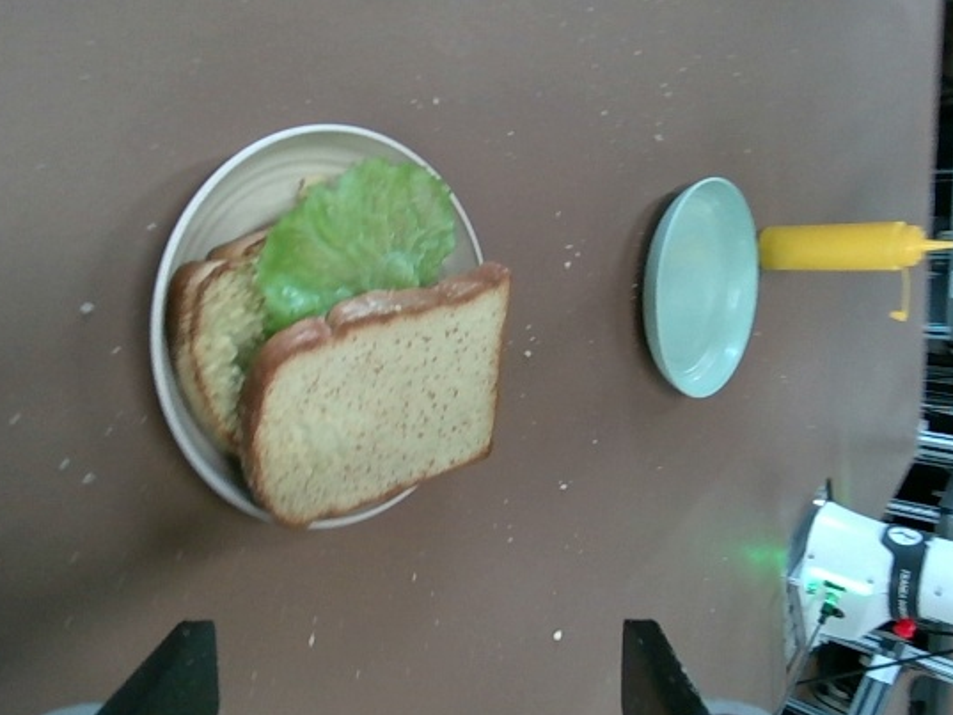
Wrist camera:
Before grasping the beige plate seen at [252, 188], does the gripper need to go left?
yes

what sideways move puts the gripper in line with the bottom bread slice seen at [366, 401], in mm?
36 to the left

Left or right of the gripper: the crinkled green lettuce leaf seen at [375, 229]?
left

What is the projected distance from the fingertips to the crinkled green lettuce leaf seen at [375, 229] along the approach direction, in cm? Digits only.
16

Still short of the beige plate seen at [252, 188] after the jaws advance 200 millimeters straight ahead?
no

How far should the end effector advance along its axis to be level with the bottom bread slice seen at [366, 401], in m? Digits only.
0.16

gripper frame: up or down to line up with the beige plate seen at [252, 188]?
up

